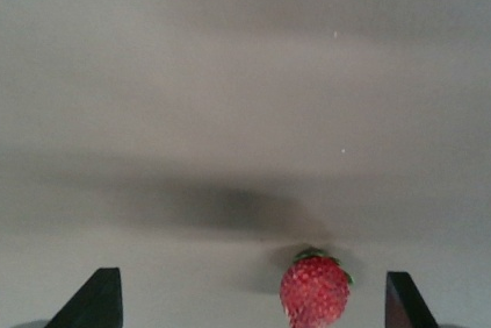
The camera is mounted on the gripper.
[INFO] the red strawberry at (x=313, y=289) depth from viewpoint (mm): 190
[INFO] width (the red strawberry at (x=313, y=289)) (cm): 3.0
